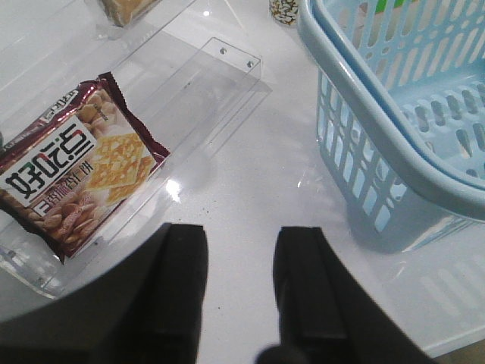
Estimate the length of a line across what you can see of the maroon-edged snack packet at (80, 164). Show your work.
Physical size ~ 13.7 cm
Edges: (15, 219), (136, 118)
Size in pixels = sqrt((136 - 15)**2 + (219 - 118)**2) = 158 px
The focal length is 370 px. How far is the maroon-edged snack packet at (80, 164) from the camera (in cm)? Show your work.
Depth = focal length * physical size / size in pixels = 370 * 13.7 / 158 = 32.1 cm
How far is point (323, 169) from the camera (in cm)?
41.8
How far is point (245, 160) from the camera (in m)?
0.430
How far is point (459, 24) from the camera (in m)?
0.388
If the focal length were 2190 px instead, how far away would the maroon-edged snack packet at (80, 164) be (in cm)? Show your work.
Depth = focal length * physical size / size in pixels = 2190 * 13.7 / 158 = 189.9 cm
